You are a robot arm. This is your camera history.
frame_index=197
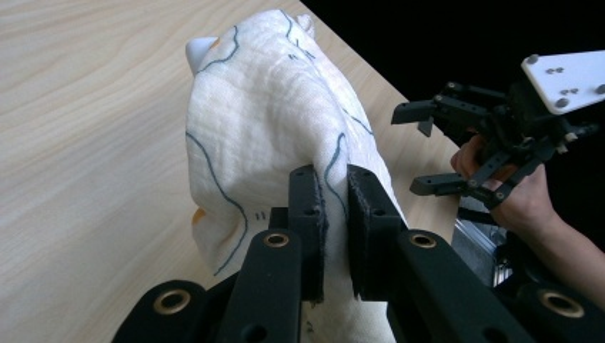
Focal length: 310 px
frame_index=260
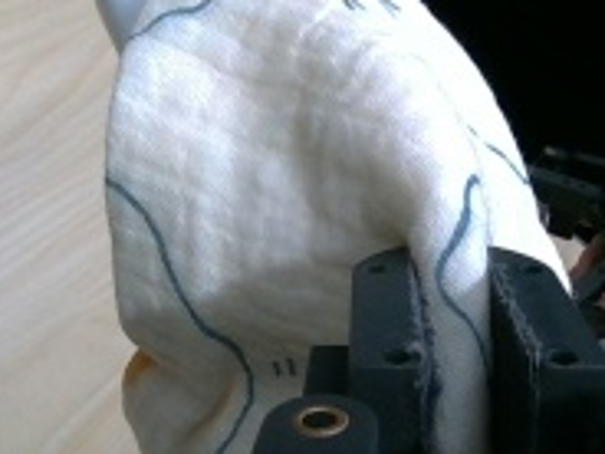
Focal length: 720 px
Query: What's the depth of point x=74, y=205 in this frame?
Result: Close to 35.3 cm.
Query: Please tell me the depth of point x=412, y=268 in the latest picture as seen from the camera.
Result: 9.7 cm, roughly.
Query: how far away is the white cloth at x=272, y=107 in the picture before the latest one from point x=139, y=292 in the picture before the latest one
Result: That's roughly 14.9 cm.
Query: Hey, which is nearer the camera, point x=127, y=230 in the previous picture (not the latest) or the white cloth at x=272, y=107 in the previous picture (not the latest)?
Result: the white cloth at x=272, y=107 in the previous picture (not the latest)
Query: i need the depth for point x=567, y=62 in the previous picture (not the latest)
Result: The depth is 23.9 cm.
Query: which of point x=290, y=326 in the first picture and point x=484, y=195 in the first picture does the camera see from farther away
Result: That's point x=484, y=195 in the first picture.
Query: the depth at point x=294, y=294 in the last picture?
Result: Approximately 11.8 cm.
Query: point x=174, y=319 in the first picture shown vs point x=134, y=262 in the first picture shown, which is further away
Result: The farther one is point x=134, y=262 in the first picture shown.
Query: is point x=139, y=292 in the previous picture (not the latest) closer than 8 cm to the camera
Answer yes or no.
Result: no
